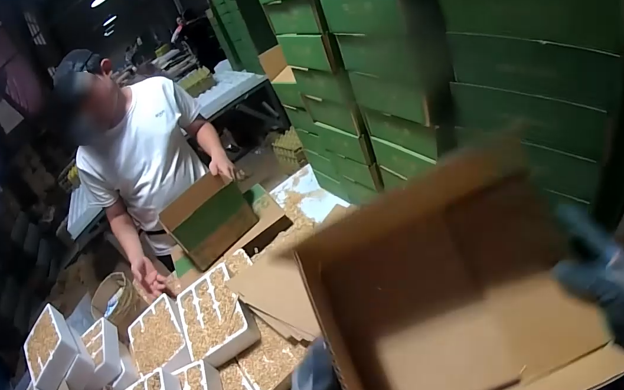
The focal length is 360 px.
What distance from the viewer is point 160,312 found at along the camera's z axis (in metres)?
0.987

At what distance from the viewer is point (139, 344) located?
933mm

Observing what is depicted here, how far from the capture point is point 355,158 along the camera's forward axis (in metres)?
0.904

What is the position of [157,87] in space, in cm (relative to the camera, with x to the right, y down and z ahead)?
(-59.3, -40.5, 122.6)

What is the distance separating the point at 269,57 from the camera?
0.999m

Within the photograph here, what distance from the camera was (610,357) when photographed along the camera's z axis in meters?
0.214

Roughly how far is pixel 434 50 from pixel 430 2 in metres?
0.081

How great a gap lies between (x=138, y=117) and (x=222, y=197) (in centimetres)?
44.7

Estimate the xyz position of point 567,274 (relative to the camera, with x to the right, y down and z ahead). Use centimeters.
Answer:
(21.4, 6.4, 24.5)

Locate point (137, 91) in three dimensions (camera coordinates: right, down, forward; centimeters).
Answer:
(-65.7, -38.7, 118.0)

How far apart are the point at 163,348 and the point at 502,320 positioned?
2.968 feet

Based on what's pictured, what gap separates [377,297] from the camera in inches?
13.56

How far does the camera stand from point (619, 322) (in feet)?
0.696

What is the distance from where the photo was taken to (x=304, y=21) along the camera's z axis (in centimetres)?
69.6

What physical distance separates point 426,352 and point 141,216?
49.56 inches

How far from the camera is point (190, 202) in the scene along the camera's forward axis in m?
1.210
